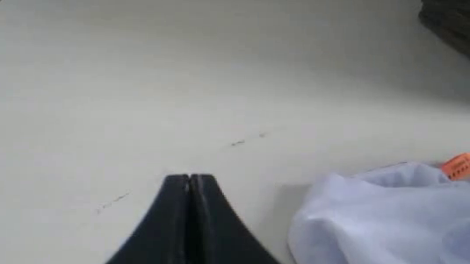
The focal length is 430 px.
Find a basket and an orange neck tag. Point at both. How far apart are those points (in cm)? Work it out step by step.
Basket: at (445, 11), depth: about 49.6 cm
Orange neck tag: at (457, 167), depth: about 33.1 cm
Offset in the image plane: about 17.3 cm
Depth offset = 49.6 - 33.1 = 16.5 cm
Distance = sqrt(offset in the image plane^2 + depth offset^2) = sqrt(17.3^2 + 16.5^2) = 23.9 cm
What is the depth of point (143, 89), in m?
0.444
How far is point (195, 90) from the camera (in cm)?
44.0
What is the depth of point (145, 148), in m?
0.374
